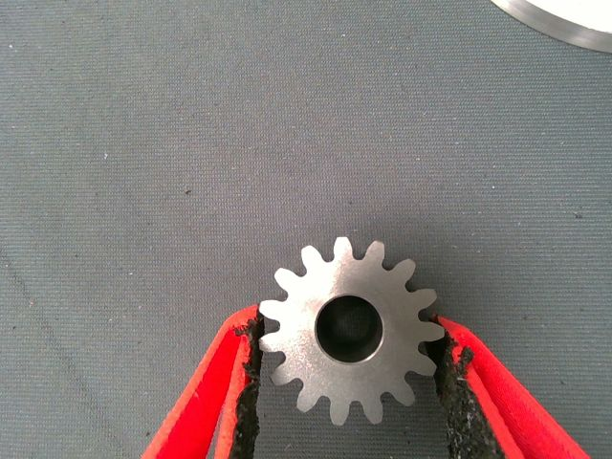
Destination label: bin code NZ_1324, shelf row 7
- What's the range from the camera to the spot located at column 349, row 330? No need to be exact.
- The depth is 99 millimetres.
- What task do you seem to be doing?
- Picking up or placing a gear
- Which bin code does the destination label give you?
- NZ_1324
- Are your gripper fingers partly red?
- Yes, partly red
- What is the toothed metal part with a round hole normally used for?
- It meshes with other toothed parts to pass on rotation in a machine.
- Looking at this photo, what's the depth of the point at column 571, row 338? No need to be exact.
- Its depth is about 102 millimetres.
- Of the point at column 325, row 370 and the point at column 423, row 438, which has the smaller depth?
- The point at column 325, row 370 is nearer the lens.
